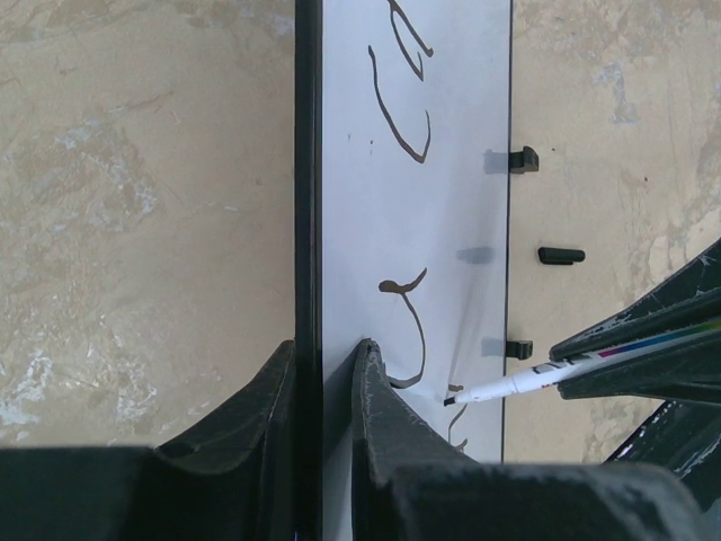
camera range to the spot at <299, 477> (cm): 11.5
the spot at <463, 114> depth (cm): 25.3
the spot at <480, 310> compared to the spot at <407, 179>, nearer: spot at <407, 179>
